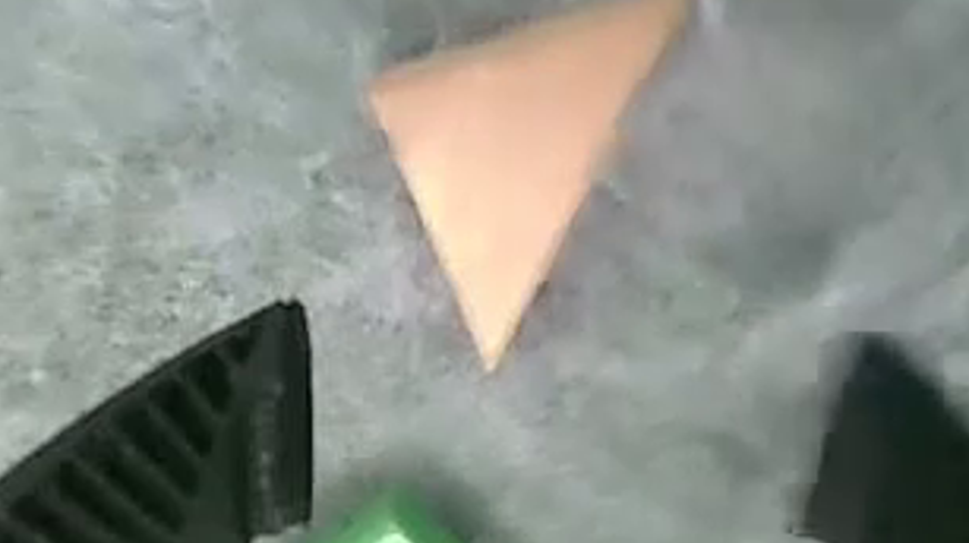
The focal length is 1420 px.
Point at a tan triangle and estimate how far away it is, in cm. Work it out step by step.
Location: (503, 127)
Endpoints: (388, 69), (591, 178)
Size in the image = √((591 − 388)² + (178 − 69)²) = 230 px
Real size ≈ 2.6 cm
Distance = focal length × real size ÷ size in the image = 1420 × 2.6 ÷ 230 = 16.1 cm
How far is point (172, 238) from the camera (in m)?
0.171
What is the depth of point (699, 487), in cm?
16.3
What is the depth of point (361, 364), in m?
0.169
